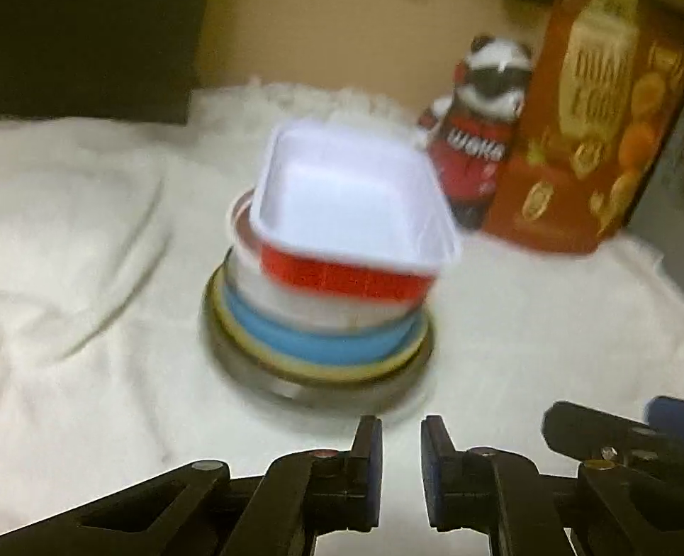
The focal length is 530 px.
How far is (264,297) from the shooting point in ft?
1.093

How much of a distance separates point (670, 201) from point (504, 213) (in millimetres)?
257

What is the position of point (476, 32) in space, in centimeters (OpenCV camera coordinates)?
(17.2, -32.8, 63.2)

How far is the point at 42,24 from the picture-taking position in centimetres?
45.9

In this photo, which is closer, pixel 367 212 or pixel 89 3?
pixel 367 212

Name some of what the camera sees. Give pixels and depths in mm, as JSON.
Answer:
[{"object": "blue bowl", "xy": [310, 339], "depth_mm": 344}, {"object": "white cloth", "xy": [4, 272], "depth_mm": 407}, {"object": "panda figurine", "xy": [483, 130], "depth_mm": 581}, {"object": "dark plate", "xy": [315, 391], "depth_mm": 352}, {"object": "red pouch", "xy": [600, 115], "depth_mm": 547}, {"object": "red-and-white rectangular tray", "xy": [351, 207], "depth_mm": 379}]

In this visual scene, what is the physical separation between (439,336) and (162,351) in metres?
0.254

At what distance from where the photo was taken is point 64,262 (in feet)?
1.410

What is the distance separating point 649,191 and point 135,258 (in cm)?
69.2

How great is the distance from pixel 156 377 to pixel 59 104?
350mm

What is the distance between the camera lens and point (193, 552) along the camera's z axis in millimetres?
72

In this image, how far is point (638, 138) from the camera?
1.991 ft

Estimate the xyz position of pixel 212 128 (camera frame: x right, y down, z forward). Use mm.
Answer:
(-159, -180, 611)

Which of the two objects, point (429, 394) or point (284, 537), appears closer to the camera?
point (284, 537)

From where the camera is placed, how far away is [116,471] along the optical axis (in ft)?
1.027

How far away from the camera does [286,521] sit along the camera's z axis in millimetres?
75

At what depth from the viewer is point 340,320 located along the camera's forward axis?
336 mm

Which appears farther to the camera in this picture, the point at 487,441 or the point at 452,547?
the point at 487,441
